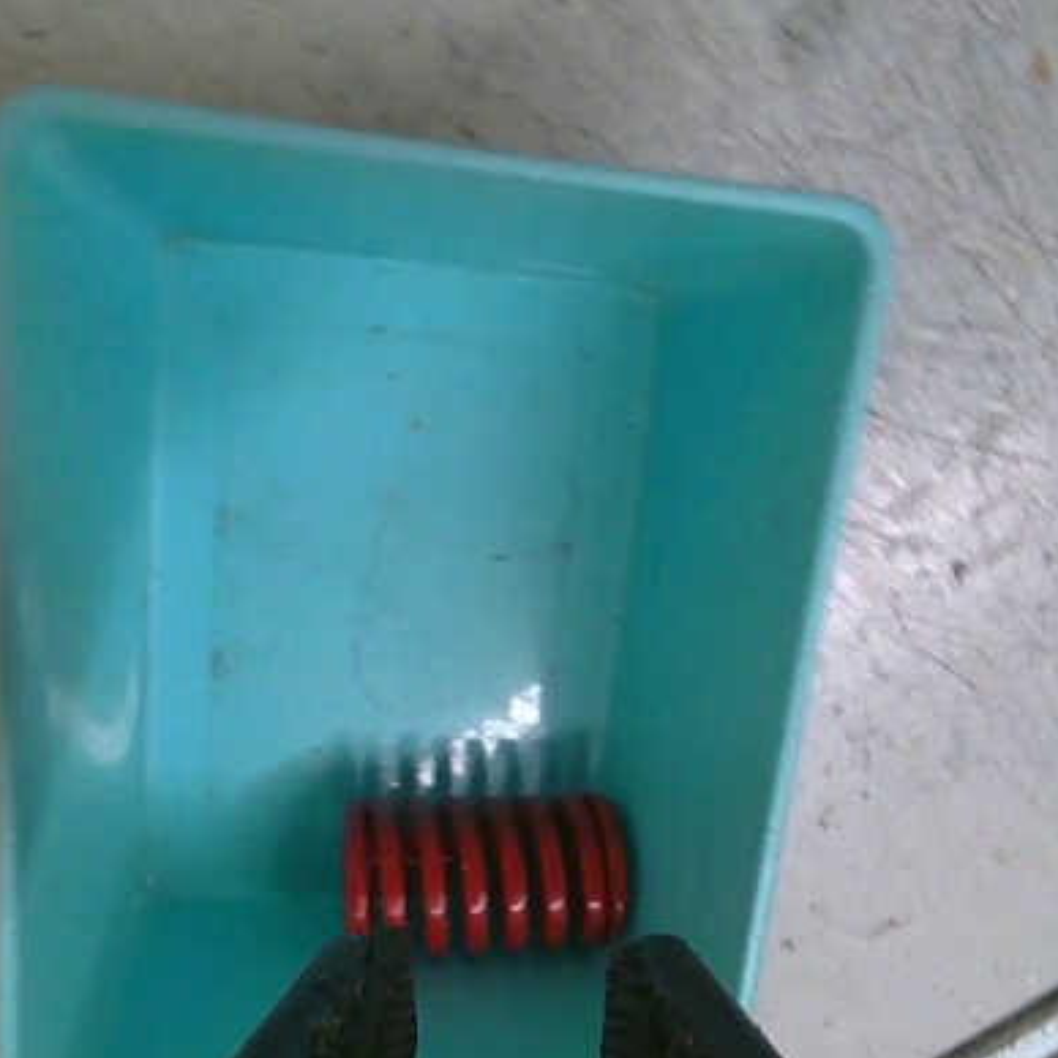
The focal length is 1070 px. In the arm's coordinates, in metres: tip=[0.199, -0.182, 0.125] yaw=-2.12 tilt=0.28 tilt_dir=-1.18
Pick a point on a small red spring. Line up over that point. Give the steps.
Small red spring: at (535, 868)
Where the gripper would land: (427, 664)
Offset right in the picture ≈ 0.017 m
Offset up in the picture ≈ -0.033 m
Picture right, in the arm's axes = (cos(yaw), sin(yaw)) = (cos(-2.12), sin(-2.12)) = (-0.522, -0.853)
Picture up, in the arm's axes = (-sin(yaw), cos(yaw)) = (0.853, -0.522)
Move = offset right · picture right + offset up · picture up = 0.017 · (-0.522, -0.853) + (-0.033) · (0.853, -0.522) = (-0.037, 0.003) m
Goal = tip + move = (0.199, -0.182) + (-0.037, 0.003) = (0.162, -0.179) m
Length of the move = √((-0.037)² + 0.003²) = 0.037 m
Lined up to begin with (within 0.02 m)? 0.037 ≥ 0.02, so no
